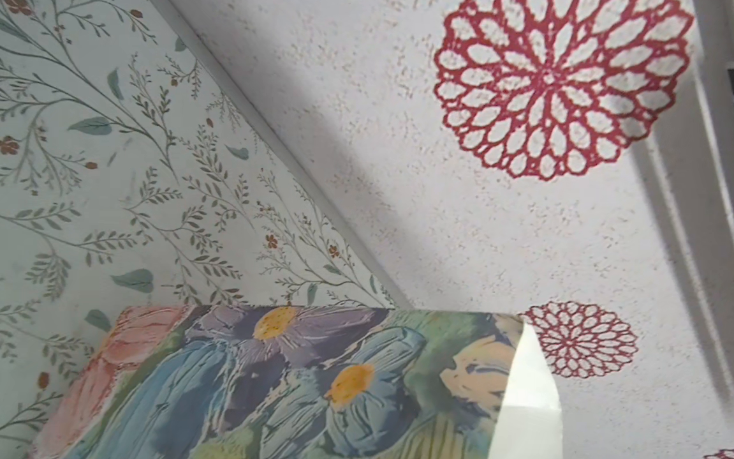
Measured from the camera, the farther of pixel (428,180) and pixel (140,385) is pixel (428,180).
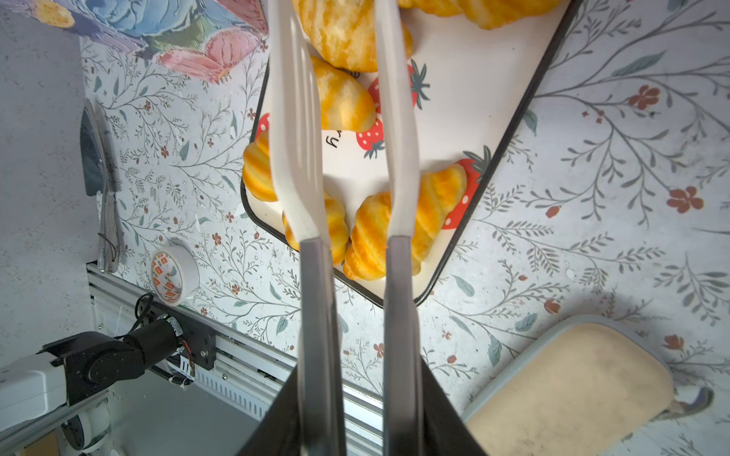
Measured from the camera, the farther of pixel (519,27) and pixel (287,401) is pixel (519,27).
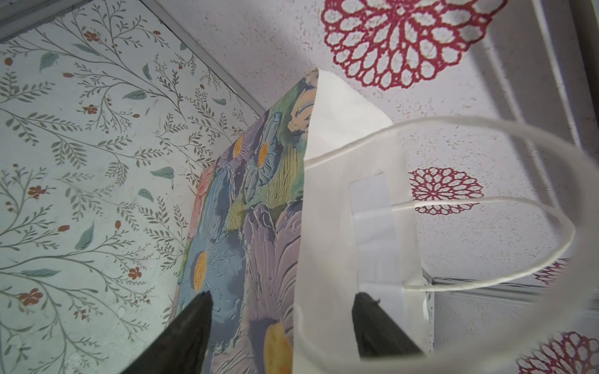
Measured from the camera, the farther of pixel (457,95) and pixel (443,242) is pixel (443,242).
